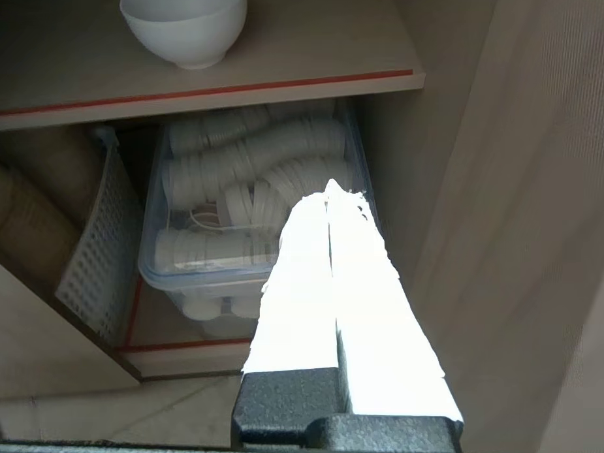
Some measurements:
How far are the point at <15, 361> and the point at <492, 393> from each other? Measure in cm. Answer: 57.5 cm
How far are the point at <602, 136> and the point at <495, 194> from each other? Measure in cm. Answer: 9.8 cm
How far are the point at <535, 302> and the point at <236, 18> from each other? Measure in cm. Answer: 32.5 cm
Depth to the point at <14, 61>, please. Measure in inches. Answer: 17.1 in
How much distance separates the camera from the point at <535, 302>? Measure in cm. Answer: 25.2 cm
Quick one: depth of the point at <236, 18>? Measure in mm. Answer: 368 mm
